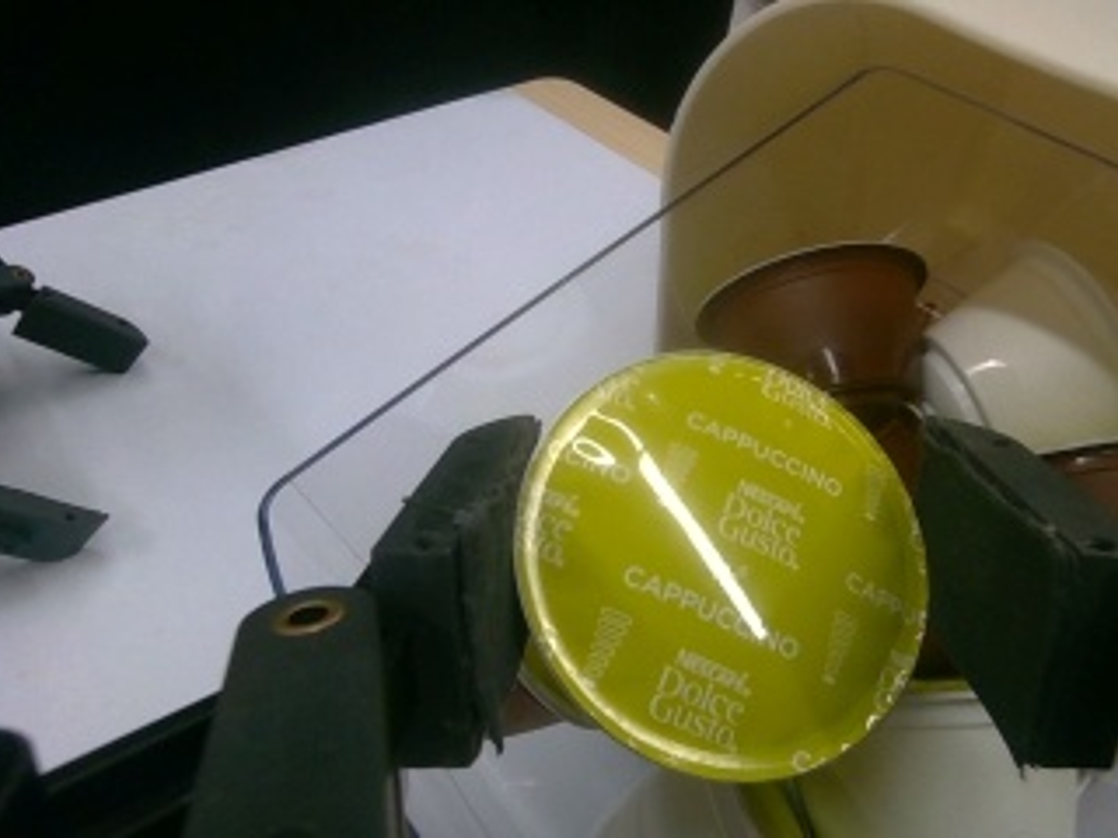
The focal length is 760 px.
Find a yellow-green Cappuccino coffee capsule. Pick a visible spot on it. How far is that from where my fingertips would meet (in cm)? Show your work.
Where the fingertips would meet: at (719, 462), depth ≈ 11.2 cm
Yellow-green Cappuccino coffee capsule: at (724, 574), depth ≈ 8.8 cm
Ahead = object depth - fingertip depth = 8.8 - 11.2 = -2.4 cm
Right of the fingertips ≈ -0.1 cm
Down from the fingertips ≈ 1.1 cm
Total distance = sqrt(ahead^2 + right^2 + down^2) = sqrt((-2.4)^2 + (-0.1)^2 + 1.1^2) = 2.6 cm
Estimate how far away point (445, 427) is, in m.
0.322
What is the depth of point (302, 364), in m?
0.340
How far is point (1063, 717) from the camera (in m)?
0.073
